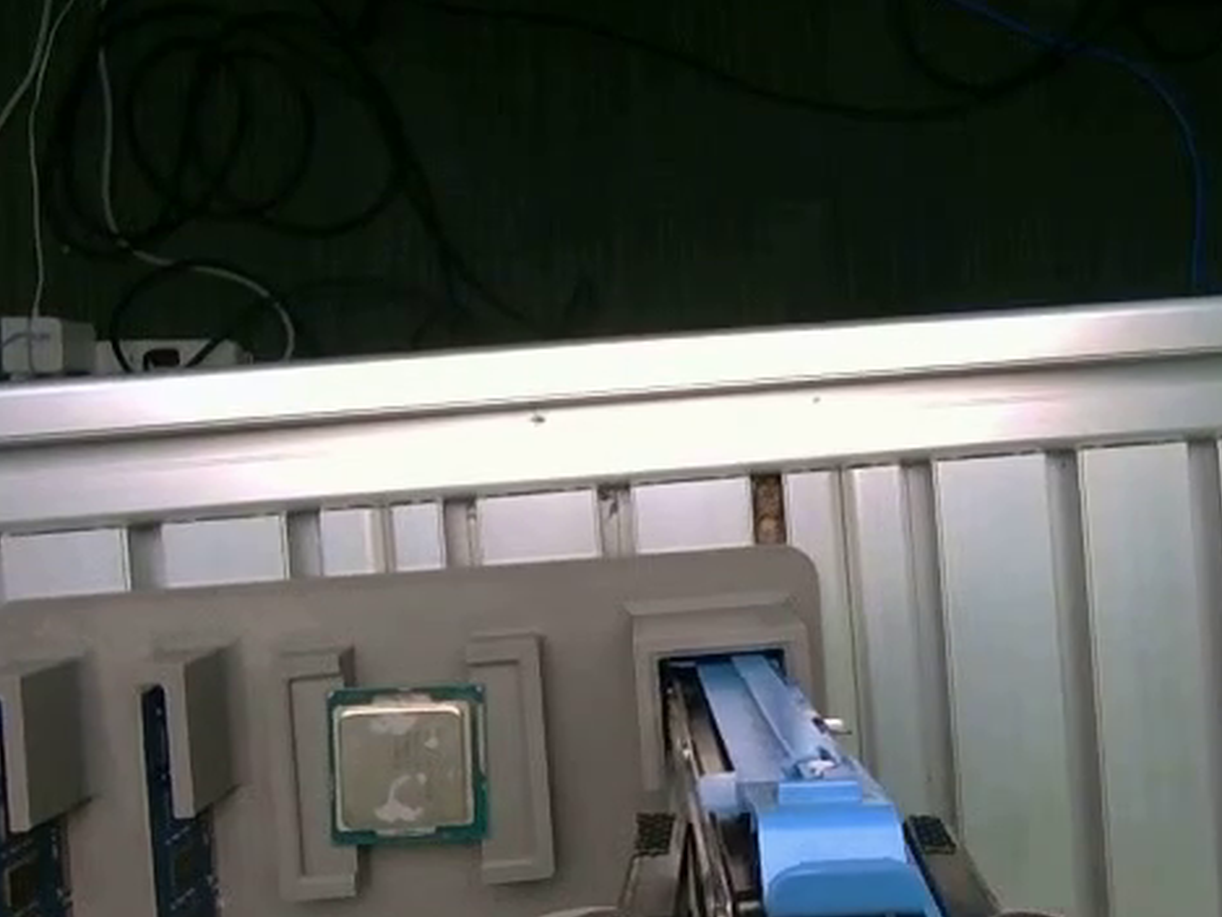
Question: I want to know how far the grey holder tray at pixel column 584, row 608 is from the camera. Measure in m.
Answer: 0.25 m

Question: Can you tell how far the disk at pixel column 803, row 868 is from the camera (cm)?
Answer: 11 cm

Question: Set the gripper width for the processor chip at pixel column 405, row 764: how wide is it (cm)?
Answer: 4 cm

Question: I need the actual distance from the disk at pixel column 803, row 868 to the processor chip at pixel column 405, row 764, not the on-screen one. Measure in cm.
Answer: 15 cm

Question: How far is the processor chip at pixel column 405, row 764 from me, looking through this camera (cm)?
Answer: 24 cm

